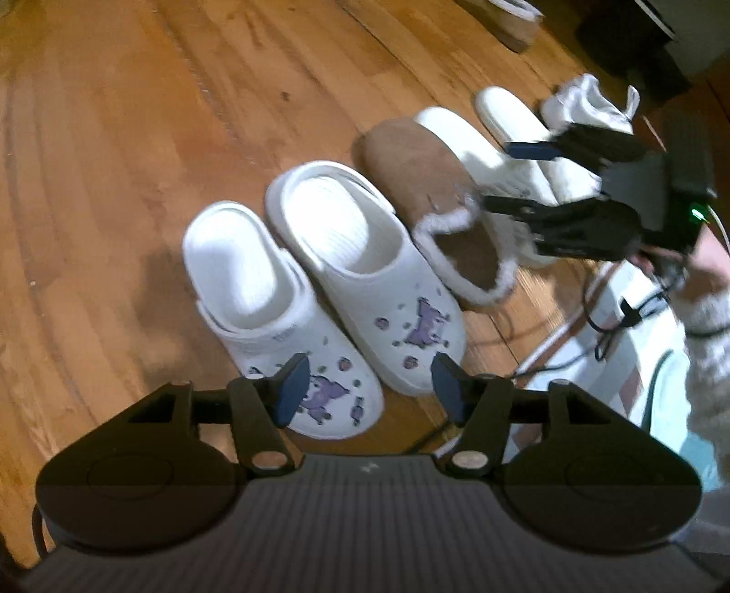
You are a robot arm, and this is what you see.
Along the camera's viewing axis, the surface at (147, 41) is 34 cm out.
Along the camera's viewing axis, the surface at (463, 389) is 10 cm out.
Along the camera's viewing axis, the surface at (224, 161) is 35 cm out.
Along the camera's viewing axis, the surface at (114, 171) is 31 cm out.
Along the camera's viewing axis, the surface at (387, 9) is 44 cm out.
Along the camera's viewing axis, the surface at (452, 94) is 44 cm out.
